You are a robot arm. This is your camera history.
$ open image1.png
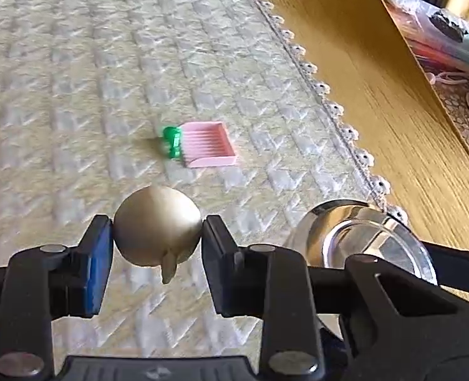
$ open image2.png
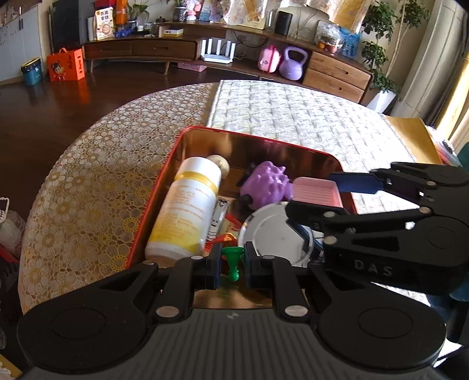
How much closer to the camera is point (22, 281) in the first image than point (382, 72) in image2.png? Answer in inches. 47.3 inches
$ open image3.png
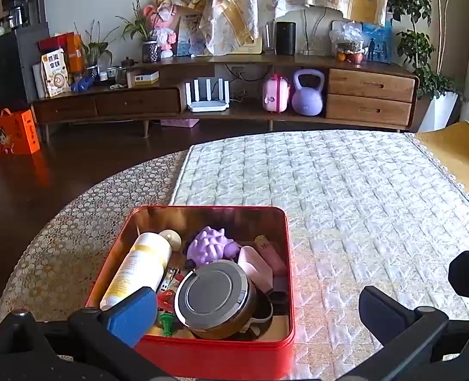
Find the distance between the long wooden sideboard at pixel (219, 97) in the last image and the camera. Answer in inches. ~77.2 inches
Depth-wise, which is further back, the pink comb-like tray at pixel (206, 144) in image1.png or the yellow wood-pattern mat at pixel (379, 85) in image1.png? The yellow wood-pattern mat
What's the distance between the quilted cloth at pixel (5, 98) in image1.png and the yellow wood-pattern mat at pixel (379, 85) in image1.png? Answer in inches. ~16.6 inches
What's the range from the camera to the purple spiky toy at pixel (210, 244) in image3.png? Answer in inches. ~13.2 inches
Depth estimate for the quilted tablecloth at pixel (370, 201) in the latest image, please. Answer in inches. ~18.9 inches
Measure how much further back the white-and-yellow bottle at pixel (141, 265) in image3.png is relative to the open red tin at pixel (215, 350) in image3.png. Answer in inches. ~3.4 inches
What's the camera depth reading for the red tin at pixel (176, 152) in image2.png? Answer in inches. ~8.1 inches
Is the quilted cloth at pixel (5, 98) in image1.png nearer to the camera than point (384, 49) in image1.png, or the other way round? The quilted cloth at pixel (5, 98) in image1.png
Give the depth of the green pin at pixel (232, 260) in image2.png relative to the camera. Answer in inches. ~5.6 inches
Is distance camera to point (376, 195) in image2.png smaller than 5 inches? Nope
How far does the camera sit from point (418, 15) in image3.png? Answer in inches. ~56.7 inches
